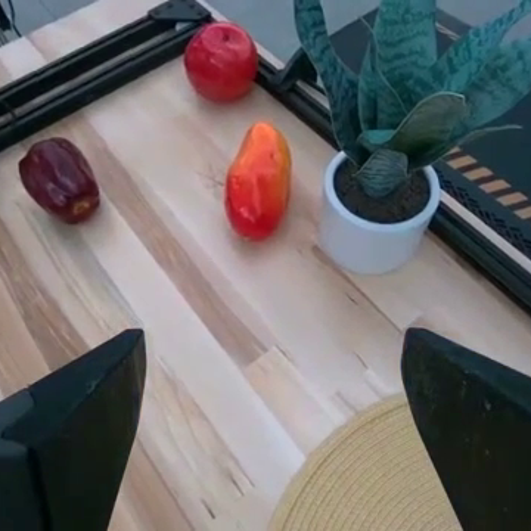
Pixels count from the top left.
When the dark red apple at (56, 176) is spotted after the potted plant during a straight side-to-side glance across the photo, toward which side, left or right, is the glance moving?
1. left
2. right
1
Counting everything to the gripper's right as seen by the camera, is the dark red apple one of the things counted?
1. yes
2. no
2
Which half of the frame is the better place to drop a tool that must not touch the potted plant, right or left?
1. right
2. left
2
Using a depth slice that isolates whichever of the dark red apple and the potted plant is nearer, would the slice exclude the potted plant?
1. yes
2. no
2
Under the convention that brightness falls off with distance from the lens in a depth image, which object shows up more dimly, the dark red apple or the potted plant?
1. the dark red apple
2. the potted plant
1
